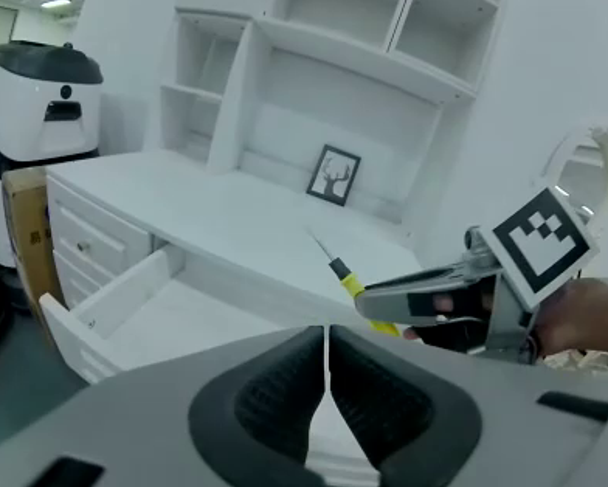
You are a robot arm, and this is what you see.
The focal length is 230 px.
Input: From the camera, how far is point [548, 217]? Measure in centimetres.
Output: Approx. 10.2 cm
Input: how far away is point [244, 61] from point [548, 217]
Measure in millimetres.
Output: Approx. 854 mm
